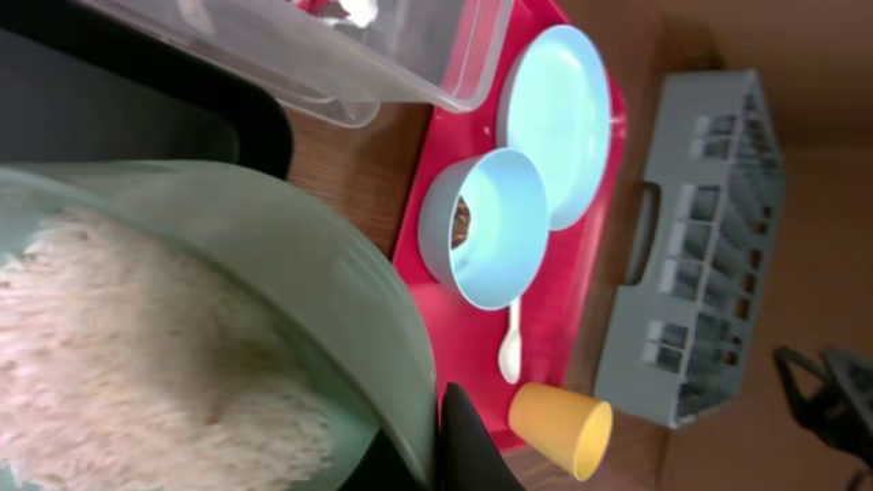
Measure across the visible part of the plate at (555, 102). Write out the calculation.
Actual size ≈ 18.6 cm
Edges: (553, 27), (553, 229)
Apparent size = 229 - 27 = 202 px
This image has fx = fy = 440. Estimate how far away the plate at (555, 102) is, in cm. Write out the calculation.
Depth = focal length × actual size / apparent size = 440 × 18.6 / 202 = 40.5 cm
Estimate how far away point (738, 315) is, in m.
0.913
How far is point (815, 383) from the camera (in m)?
0.474
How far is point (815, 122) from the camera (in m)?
0.766
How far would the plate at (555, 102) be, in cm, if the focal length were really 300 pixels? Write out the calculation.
Depth = focal length × actual size / apparent size = 300 × 18.6 / 202 = 27.6 cm
